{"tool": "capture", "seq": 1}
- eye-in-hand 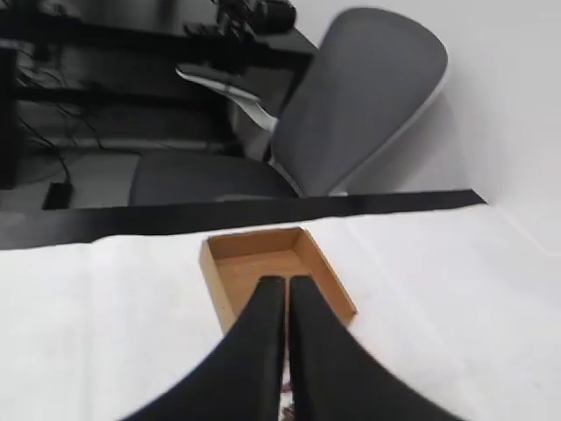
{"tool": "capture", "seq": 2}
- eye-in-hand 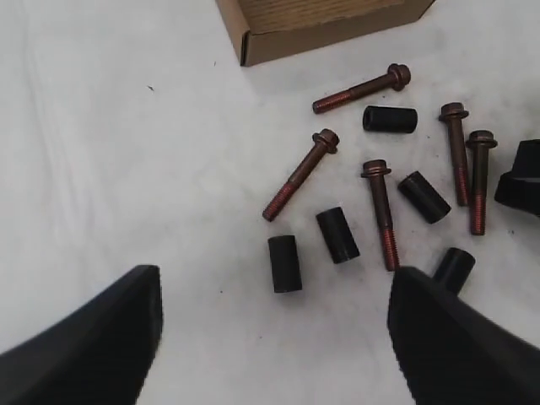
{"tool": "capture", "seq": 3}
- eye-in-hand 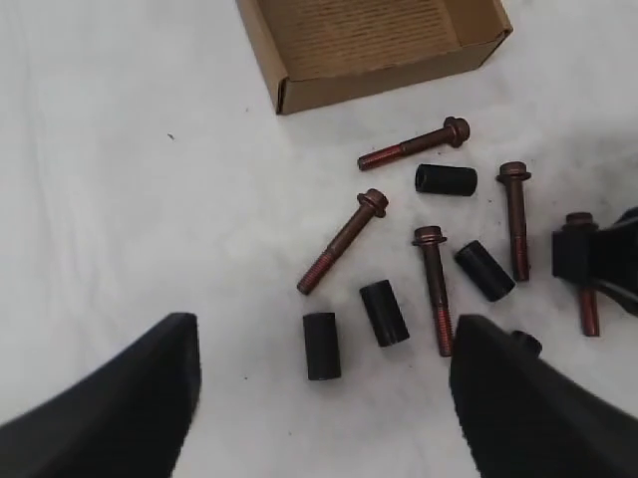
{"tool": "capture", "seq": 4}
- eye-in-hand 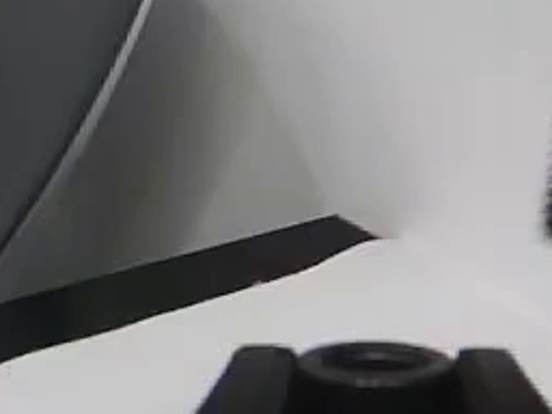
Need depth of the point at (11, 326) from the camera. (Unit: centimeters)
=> 65 cm
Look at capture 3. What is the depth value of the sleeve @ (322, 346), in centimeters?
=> 26 cm
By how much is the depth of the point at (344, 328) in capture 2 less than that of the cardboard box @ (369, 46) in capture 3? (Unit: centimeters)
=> 6 cm
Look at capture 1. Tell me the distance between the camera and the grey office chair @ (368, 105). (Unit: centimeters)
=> 97 cm
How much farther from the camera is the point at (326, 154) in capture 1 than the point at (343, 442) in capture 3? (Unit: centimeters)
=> 78 cm
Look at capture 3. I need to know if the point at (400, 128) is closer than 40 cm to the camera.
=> yes
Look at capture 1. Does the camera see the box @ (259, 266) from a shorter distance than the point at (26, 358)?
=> no
